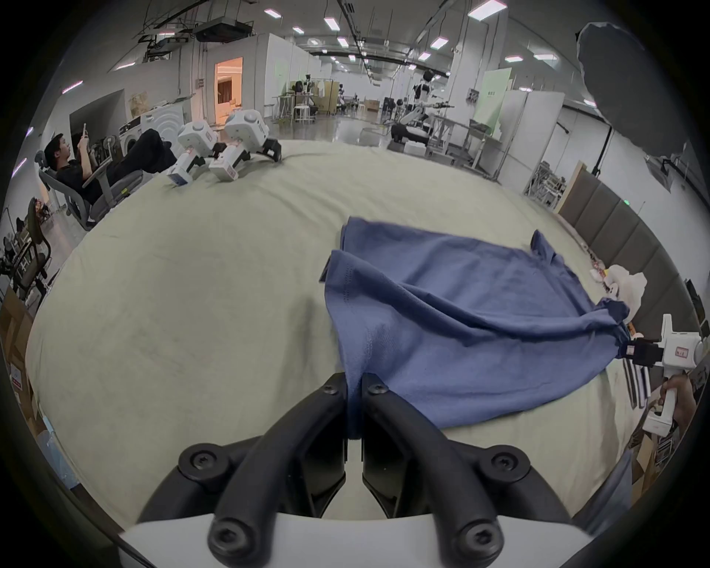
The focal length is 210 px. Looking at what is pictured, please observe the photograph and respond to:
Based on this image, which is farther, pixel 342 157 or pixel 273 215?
pixel 342 157

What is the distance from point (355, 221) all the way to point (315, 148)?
58.1 centimetres

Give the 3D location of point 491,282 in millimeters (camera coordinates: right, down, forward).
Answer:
(223, -3, 298)

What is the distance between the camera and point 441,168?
2.470 ft

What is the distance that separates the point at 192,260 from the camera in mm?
260

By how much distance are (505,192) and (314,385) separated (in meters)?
1.10

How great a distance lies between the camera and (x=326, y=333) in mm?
222

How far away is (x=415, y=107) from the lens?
2713 mm

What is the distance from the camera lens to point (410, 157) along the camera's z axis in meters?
0.79

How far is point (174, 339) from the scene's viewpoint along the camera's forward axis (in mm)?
179

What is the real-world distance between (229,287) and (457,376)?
0.29 meters

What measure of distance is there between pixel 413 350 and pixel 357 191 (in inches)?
15.67

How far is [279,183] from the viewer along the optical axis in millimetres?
457

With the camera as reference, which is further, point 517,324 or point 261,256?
point 261,256

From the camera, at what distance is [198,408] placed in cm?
14.1

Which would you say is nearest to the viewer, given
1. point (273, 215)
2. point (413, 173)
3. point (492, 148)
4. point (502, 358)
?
point (502, 358)

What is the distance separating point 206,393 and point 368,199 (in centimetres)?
45.5

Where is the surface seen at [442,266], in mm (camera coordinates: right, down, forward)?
(134, -27, 304)

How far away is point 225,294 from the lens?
0.23m

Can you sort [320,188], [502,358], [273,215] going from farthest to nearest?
1. [320,188]
2. [273,215]
3. [502,358]

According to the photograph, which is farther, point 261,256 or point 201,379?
point 261,256

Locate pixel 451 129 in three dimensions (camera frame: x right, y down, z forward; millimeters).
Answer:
(1633, -2633, 2676)

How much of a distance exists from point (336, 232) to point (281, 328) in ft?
0.64
